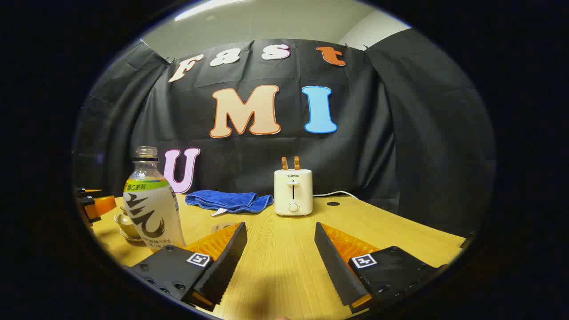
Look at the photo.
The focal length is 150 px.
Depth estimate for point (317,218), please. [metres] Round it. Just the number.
0.42
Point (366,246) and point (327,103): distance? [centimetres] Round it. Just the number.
78
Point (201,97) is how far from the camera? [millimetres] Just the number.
686
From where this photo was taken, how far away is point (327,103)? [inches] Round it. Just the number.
27
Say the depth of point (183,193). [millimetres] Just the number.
655
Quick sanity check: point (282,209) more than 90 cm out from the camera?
No.
